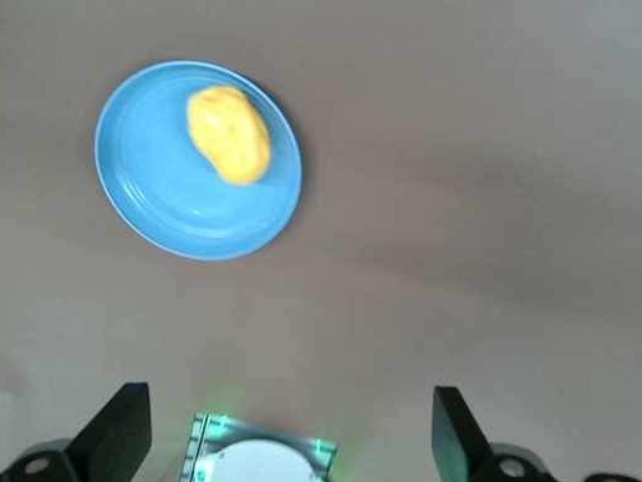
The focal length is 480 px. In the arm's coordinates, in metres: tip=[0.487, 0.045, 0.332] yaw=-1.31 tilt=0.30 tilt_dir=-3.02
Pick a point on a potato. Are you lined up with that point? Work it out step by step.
Potato: at (228, 135)
Going straight down, the gripper lands at: (326, 143)
Error right in the picture: about -0.082 m
Error up in the picture: about 0.021 m
Picture right, in the arm's axes = (cos(yaw), sin(yaw)) = (cos(-1.31), sin(-1.31)) = (0.258, -0.966)
Picture up, in the arm's axes = (-sin(yaw), cos(yaw)) = (0.966, 0.258)
Move = error right * picture right + error up * picture up = -0.082 * (0.258, -0.966) + 0.021 * (0.966, 0.258) = (-0.001, 0.085) m
New position = tip + move = (0.487, 0.045) + (-0.001, 0.085) = (0.486, 0.130) m
Distance to move = sqrt((-0.001)^2 + 0.085^2) = 0.085 m
Lined up (within 0.02 m)? 0.085 >= 0.02, so no
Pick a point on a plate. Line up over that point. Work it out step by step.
Plate: at (177, 212)
Going straight down, the gripper lands at: (326, 143)
Error right in the picture: about -0.155 m
Error up in the picture: about -0.072 m
Picture right, in the arm's axes = (cos(yaw), sin(yaw)) = (cos(-1.31), sin(-1.31)) = (0.258, -0.966)
Picture up, in the arm's axes = (-sin(yaw), cos(yaw)) = (0.966, 0.258)
Move = error right * picture right + error up * picture up = -0.155 * (0.258, -0.966) + (-0.072) * (0.966, 0.258) = (-0.110, 0.131) m
New position = tip + move = (0.487, 0.045) + (-0.110, 0.131) = (0.377, 0.176) m
Distance to move = sqrt((-0.110)^2 + 0.131^2) = 0.171 m
Already lined up (within 0.02 m)? 0.171 >= 0.02, so no
